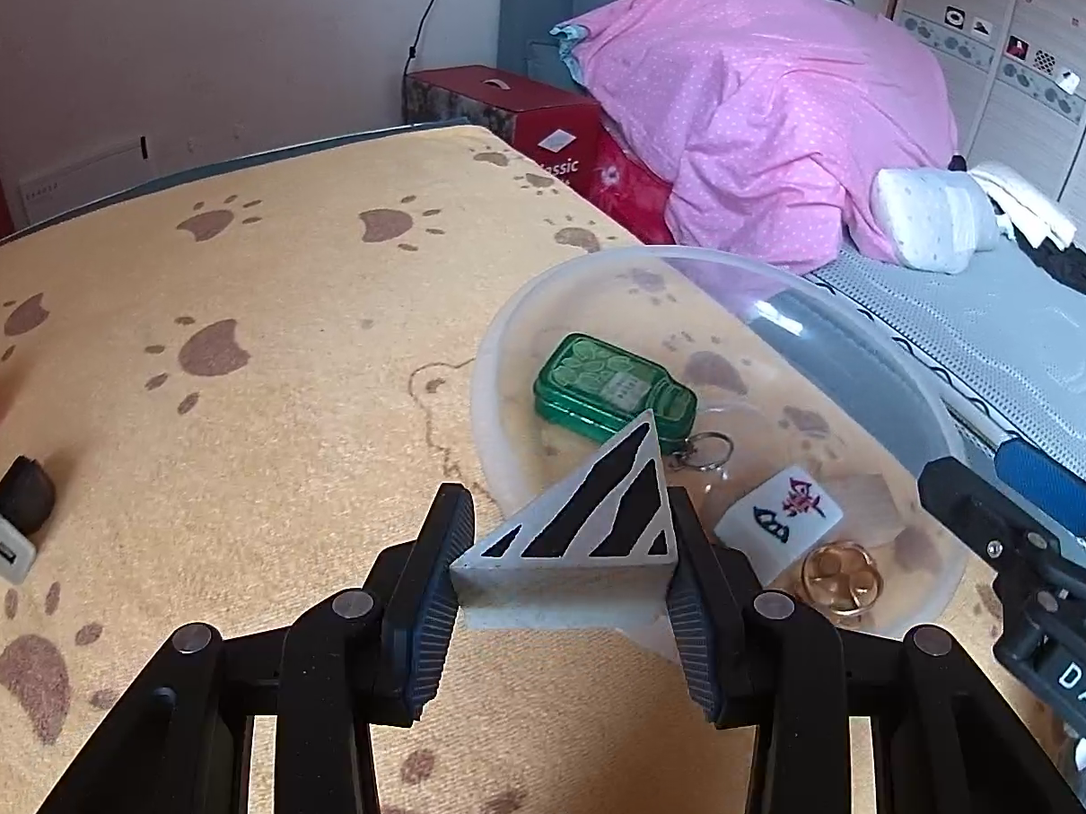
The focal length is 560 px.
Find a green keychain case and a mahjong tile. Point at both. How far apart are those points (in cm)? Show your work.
Green keychain case: at (613, 387), depth ≈ 22.8 cm
Mahjong tile: at (779, 520), depth ≈ 17.1 cm
Offset across the image ≈ 6.7 cm
Depth offset = 22.8 - 17.1 = 5.7 cm
Distance = √(offset across the image² + depth offset²) = √(6.7² + 5.7²) = 8.8 cm
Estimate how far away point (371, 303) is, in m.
0.28
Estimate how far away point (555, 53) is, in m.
1.42
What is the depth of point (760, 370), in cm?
28.2
